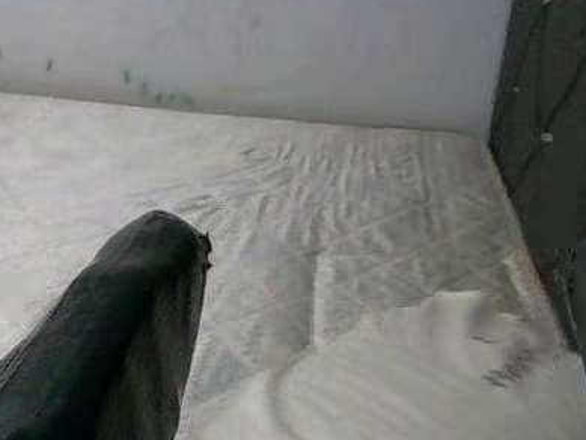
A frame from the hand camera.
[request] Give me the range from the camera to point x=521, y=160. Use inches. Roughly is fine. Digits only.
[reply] 40
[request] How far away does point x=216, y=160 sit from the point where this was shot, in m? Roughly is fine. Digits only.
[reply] 1.19
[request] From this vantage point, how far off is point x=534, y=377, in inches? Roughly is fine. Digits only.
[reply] 19
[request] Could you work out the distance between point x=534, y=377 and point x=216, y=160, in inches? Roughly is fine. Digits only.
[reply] 32
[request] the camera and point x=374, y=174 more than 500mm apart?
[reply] yes
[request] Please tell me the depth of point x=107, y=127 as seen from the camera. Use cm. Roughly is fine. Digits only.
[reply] 131
